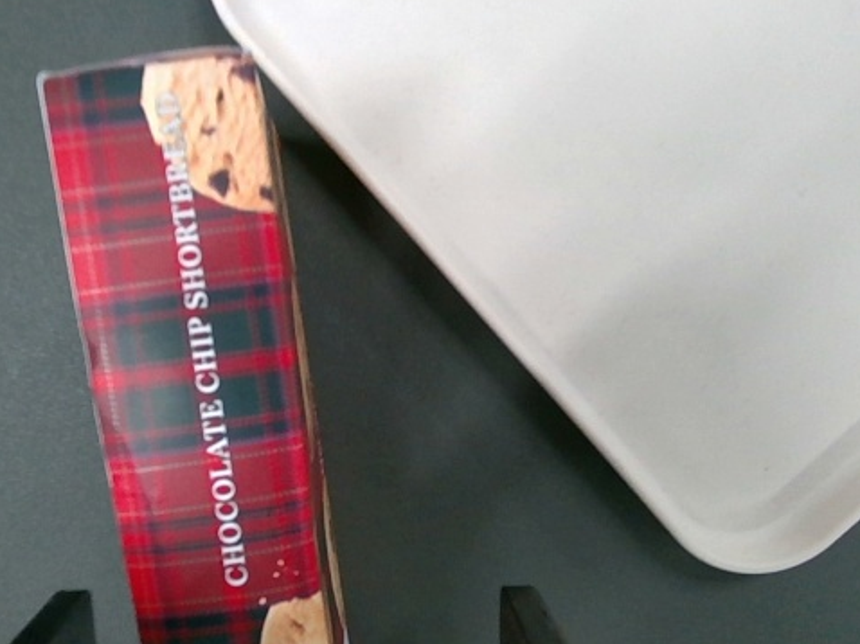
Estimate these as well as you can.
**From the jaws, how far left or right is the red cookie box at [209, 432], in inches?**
left by 0.5

